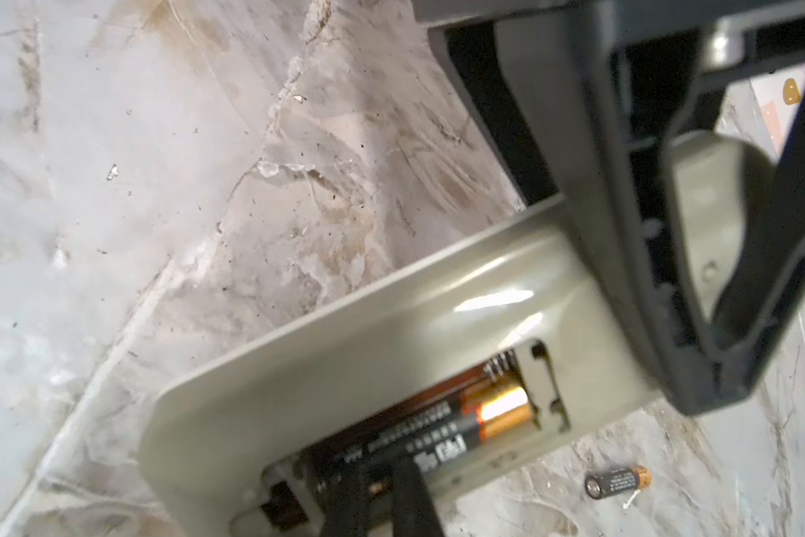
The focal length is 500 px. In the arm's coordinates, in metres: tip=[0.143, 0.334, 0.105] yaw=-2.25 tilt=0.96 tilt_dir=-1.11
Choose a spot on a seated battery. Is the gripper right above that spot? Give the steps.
Seated battery: at (450, 427)
Going straight down, the gripper lands at: (234, 456)
Offset right in the image: about 0.010 m
Offset up in the image: about 0.010 m
Image right, in the arm's axes = (cos(yaw), sin(yaw)) = (cos(-2.25), sin(-2.25)) = (-0.628, -0.778)
Image up, in the arm's axes = (-sin(yaw), cos(yaw)) = (0.778, -0.628)
Move = offset right * image right + offset up * image up = 0.010 * (-0.628, -0.778) + 0.010 * (0.778, -0.628) = (0.002, -0.014) m
New position = tip + move = (0.143, 0.334) + (0.002, -0.014) = (0.145, 0.320) m
Length of the move = sqrt(0.002^2 + (-0.014)^2) = 0.014 m
Lined up (within 0.02 m)? 0.014 < 0.02, so yes
